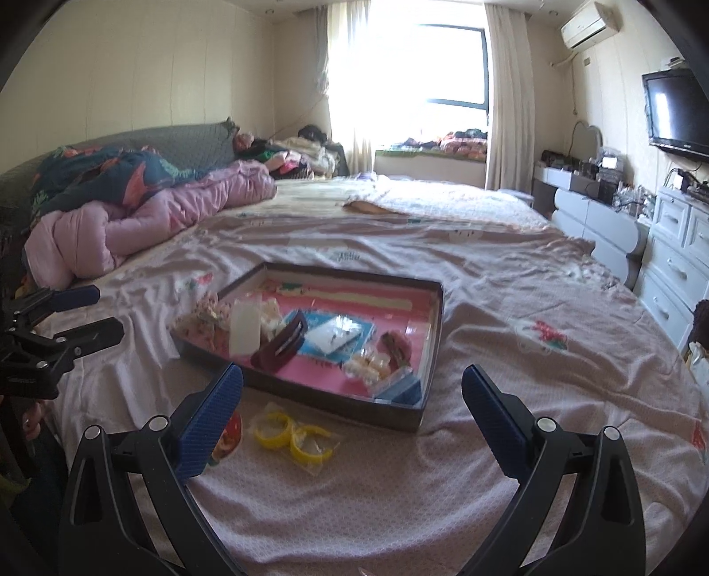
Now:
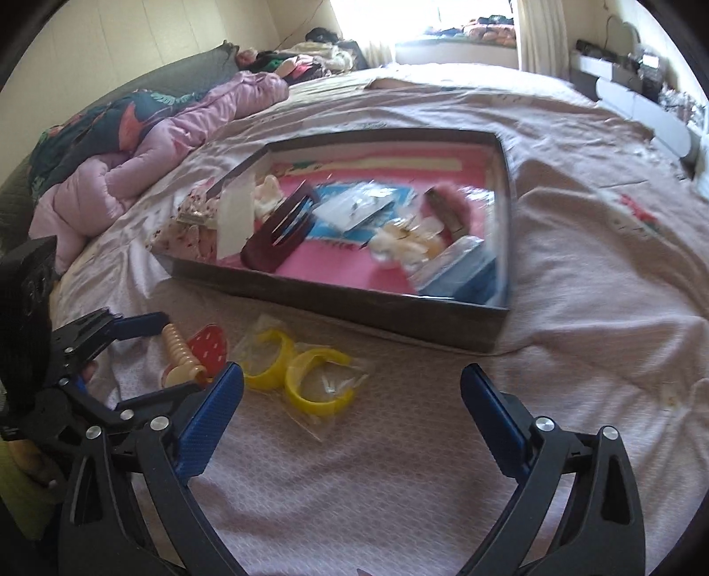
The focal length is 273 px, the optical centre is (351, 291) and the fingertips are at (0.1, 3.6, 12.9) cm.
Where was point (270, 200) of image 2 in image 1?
[272, 319]
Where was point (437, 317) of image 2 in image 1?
[382, 413]
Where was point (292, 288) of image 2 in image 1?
[290, 387]
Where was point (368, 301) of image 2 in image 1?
[340, 401]
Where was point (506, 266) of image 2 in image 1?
[427, 384]
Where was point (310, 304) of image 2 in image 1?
[303, 399]
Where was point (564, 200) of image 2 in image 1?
[482, 334]
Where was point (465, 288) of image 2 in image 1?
[399, 397]
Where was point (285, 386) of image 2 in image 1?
[290, 445]
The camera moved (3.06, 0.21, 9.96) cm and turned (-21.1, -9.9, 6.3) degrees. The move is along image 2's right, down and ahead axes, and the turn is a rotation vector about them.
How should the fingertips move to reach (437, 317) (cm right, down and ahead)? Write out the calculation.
Same point in image 1: (382, 413)
Lens distortion: too large to triangulate
Estimated depth ≈ 11.7 cm
Right of the camera = (x - centre x) · depth / focal length = (437 - 351) · 11.7 / 273 = 3.7 cm
Down from the camera = (y - centre y) · depth / focal length = (317 - 291) · 11.7 / 273 = 1.1 cm
From the fingertips = (right, down, depth) - fingertips = (3.7, 1.1, 11.7) - (0.1, 3.6, 12.9) = (3.6, -2.5, -1.2) cm
Is that point where the fingertips would close? no
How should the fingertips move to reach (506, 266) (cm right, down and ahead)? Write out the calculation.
Same point in image 1: (427, 384)
Lens distortion: too large to triangulate
Estimated depth ≈ 12.9 cm
Right of the camera ≈ 8.3 cm
Down from the camera ≈ -1.3 cm
From the fingertips = (right, down, depth) - fingertips = (8.3, -1.3, 12.9) - (0.1, 3.6, 12.9) = (8.2, -4.9, 0.0) cm
Is that point where the fingertips would close? no
